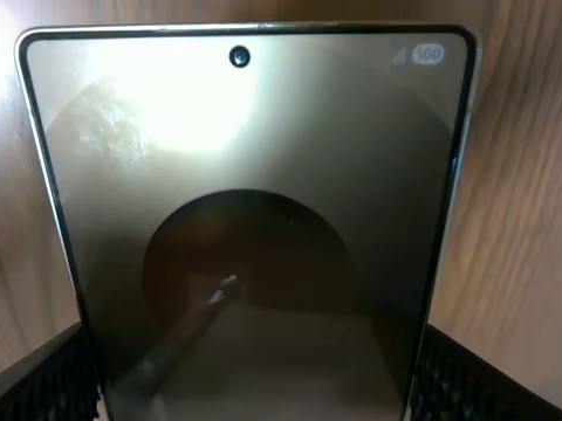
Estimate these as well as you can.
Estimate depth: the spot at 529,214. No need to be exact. 0.27 meters
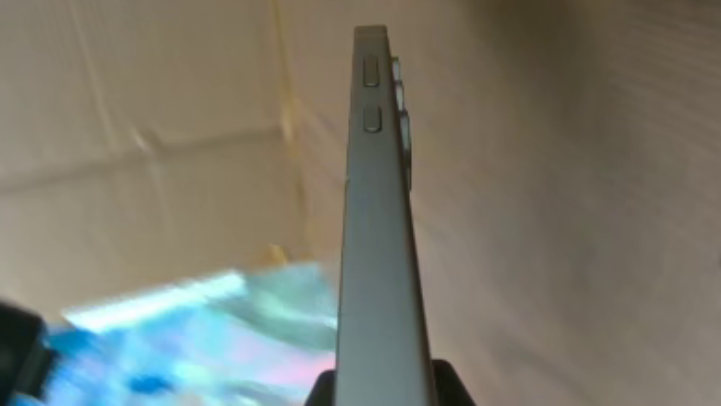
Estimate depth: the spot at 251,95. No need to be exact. 0.75 meters
